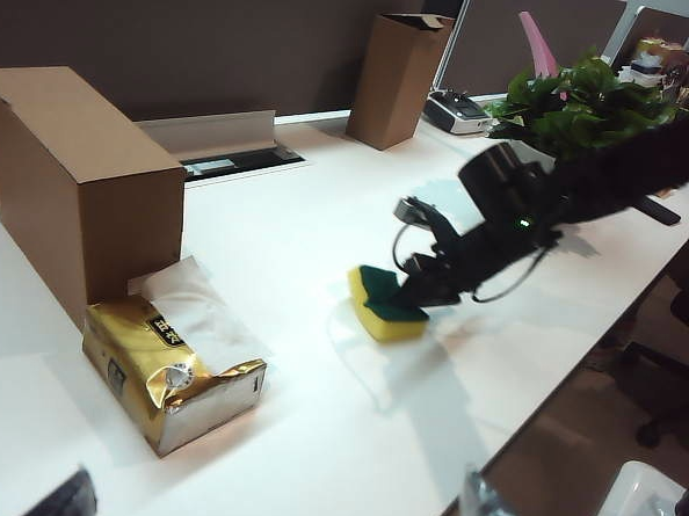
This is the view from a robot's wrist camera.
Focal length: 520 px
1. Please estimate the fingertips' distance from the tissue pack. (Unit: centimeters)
34.4
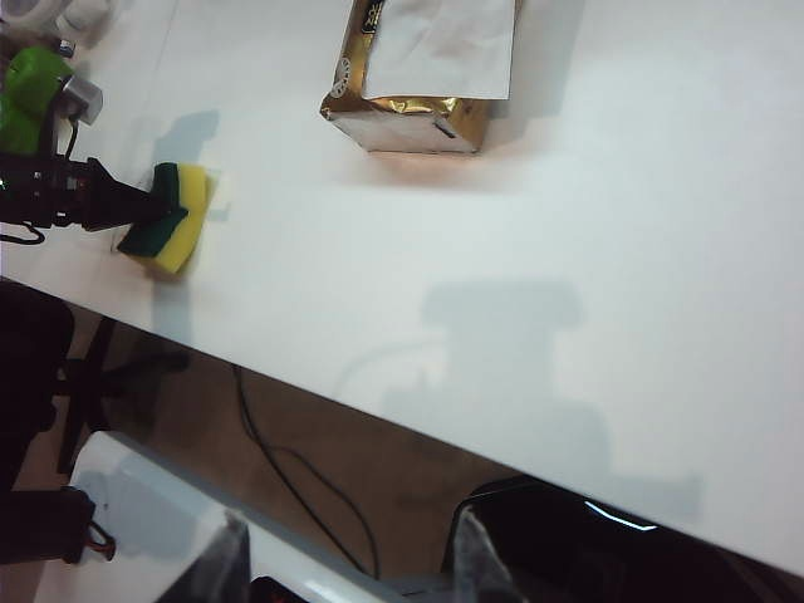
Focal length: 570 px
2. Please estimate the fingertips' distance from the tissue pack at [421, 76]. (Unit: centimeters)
28.4
